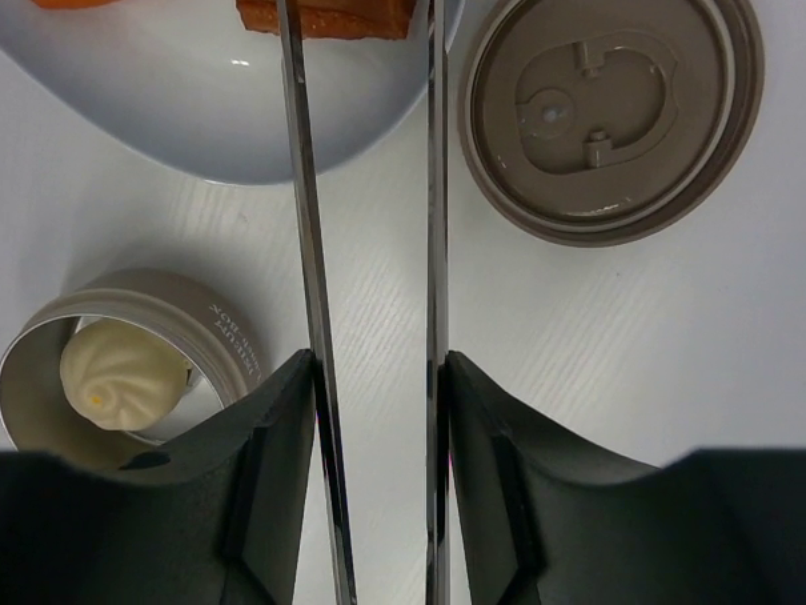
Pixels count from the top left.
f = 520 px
The approach depth from the fingertips to the white plate @ x=161, y=65 is about 13.0 cm.
Laterally, the white plate @ x=161, y=65 lies away from the gripper tips by 9.1 cm to the left.
